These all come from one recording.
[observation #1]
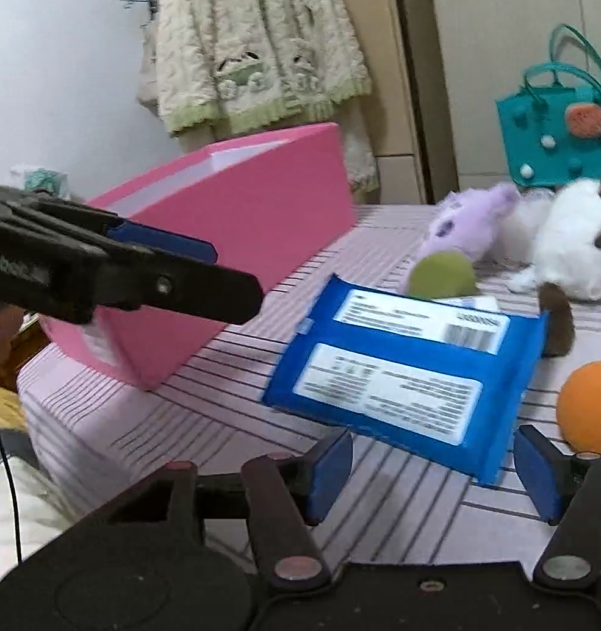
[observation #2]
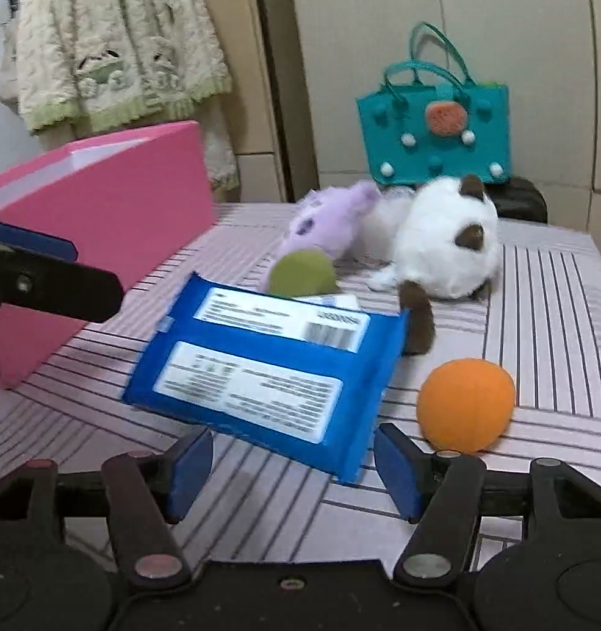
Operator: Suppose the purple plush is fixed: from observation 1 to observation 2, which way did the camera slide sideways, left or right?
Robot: right
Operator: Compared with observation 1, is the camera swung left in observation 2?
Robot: no
